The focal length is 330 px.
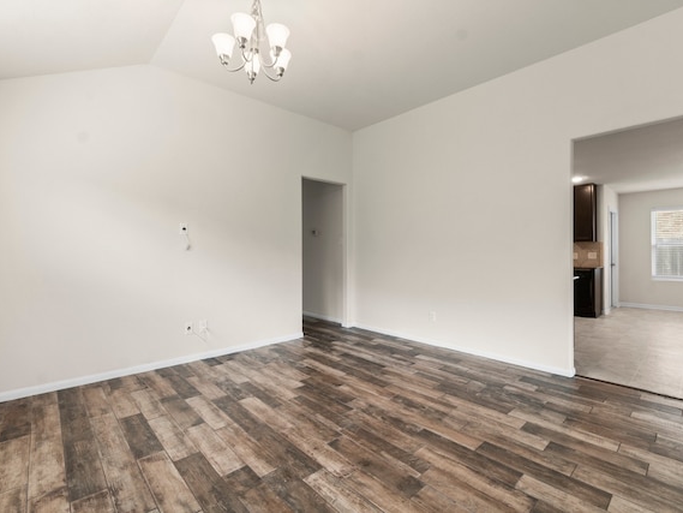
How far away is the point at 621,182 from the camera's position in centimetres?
639

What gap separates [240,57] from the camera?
318cm

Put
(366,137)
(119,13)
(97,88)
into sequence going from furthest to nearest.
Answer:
(366,137) > (97,88) > (119,13)

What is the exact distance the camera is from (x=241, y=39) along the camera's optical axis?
2063 millimetres

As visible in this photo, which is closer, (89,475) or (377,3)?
(89,475)

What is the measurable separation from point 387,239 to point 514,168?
1841 millimetres

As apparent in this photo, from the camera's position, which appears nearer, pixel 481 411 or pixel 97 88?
pixel 481 411

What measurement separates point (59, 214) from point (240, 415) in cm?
239

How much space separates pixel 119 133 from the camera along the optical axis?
3.17 m

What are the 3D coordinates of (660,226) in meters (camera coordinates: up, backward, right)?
(0.65, -7.31, 6.85)

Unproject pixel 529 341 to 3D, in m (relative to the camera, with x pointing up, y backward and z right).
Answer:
(-0.87, -3.45, 1.93)

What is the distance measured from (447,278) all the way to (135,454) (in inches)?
136

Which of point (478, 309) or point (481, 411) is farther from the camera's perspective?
point (478, 309)

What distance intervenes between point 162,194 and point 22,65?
139 cm

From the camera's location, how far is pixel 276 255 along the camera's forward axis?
4.37 metres

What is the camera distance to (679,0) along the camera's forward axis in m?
2.51

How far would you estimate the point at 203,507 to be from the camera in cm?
156

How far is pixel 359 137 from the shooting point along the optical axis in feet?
17.0

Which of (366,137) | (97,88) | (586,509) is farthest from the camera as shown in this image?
(366,137)

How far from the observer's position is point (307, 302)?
6.14 meters

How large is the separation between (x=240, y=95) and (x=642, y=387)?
508 centimetres

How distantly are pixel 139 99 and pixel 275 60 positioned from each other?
1.97 metres

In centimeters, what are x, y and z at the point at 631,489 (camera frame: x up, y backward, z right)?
(-119, -173, 148)
